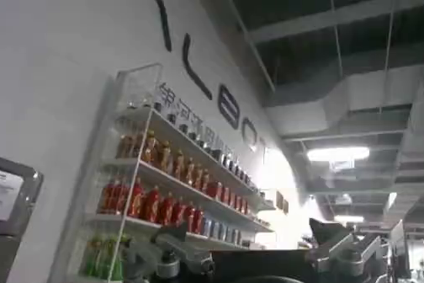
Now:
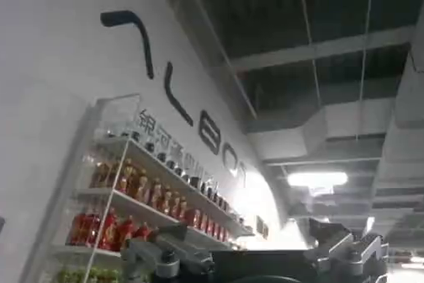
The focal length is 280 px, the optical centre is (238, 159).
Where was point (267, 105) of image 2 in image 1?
[285, 78]
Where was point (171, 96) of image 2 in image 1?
[189, 69]
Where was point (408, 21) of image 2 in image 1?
out of view
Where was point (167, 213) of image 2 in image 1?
[191, 184]
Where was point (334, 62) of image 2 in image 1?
[358, 29]
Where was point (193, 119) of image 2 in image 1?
[212, 92]
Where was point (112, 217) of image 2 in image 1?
[138, 187]
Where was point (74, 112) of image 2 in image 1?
[96, 84]
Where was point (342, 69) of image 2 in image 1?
[367, 36]
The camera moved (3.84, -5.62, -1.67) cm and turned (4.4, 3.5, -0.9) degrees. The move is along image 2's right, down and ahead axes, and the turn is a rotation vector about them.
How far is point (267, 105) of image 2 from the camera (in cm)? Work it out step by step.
Match in image 1: (285, 78)
Lens distortion: small
Without the rotation = (285, 78) rotated by (-4.4, -3.5, 0.9) degrees = (268, 102)
Parallax in y = 102 - 105 = -3 px, too small to triangulate
Depth ≈ 503.1 cm
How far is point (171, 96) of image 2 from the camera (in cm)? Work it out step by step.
Match in image 1: (189, 69)
Lens distortion: small
Without the rotation = (189, 69) rotated by (-4.4, -3.5, 0.9) degrees = (174, 90)
Parallax in y = 90 - 96 = -6 px, too small to triangulate
Depth ≈ 280.6 cm
